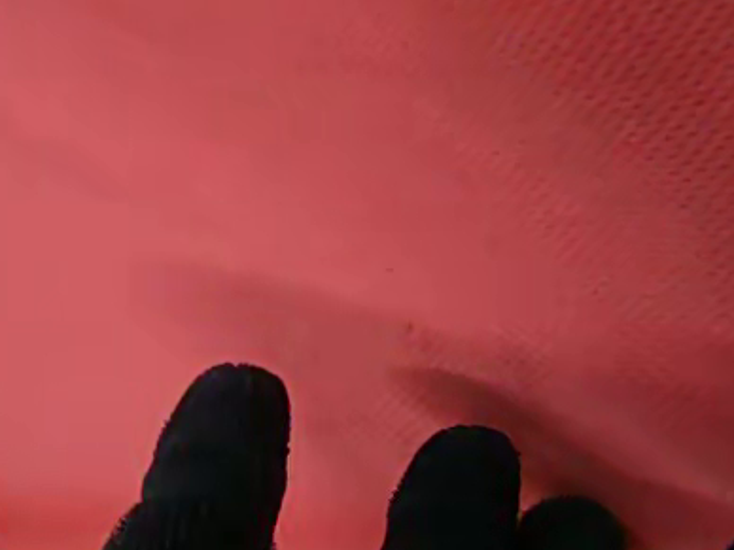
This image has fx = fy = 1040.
Euclidean distance point (262, 305) to point (422, 157) (inches)	2
camera range to point (424, 197) (inches)	6
sensor-to-point (10, 108) distance (inches)	7
point (405, 214) distance from viewpoint (inches)	6
point (606, 206) → point (305, 116) length (inches)	2
point (422, 157) depth (inches)	6
